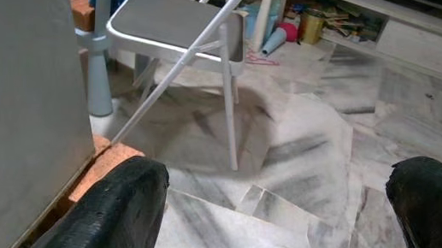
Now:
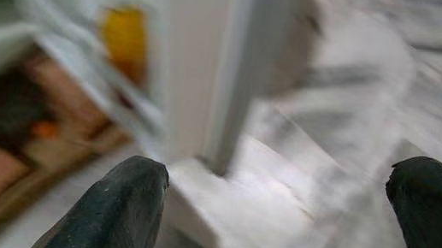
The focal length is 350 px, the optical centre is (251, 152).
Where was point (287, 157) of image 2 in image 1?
[278, 224]
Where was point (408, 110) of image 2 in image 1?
[359, 162]
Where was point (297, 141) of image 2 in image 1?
[281, 208]
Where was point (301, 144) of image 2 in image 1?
[285, 209]
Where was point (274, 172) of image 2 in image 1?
[272, 239]
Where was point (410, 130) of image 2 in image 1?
[367, 177]
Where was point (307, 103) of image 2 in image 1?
[279, 175]
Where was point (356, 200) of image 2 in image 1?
[346, 245]
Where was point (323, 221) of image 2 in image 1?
out of view
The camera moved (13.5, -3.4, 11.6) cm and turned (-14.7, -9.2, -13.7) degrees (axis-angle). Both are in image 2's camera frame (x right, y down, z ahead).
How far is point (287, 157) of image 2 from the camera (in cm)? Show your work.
In image 1: (278, 224)
Lens distortion: small
With the camera's turn undone = (278, 224) rotated by (14.7, 9.2, 13.7) degrees = (327, 146)
Shift in x = 327 - 287 = 40 px
Pixels from centre = 327 - 251 = 76 px
Depth = (focal length * move right - pixels from centre * move ahead) / shift = (350 * 13.5 - 76 * 11.6) / 40 = (4725 - 881.6) / 40 = 3843.4 / 40 = 96.1 cm
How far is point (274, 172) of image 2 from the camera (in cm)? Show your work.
In image 1: (272, 239)
Lens distortion: small
With the camera's turn undone = (272, 239) rotated by (14.7, 9.2, 13.7) degrees = (317, 158)
Shift in x = 317 - 274 = 43 px
Pixels from centre = 317 - 251 = 66 px
Depth = (focal length * move right - pixels from centre * move ahead) / shift = (350 * 13.5 - 66 * 11.6) / 43 = (4725 - 765.6) / 43 = 3959.4 / 43 = 92.1 cm
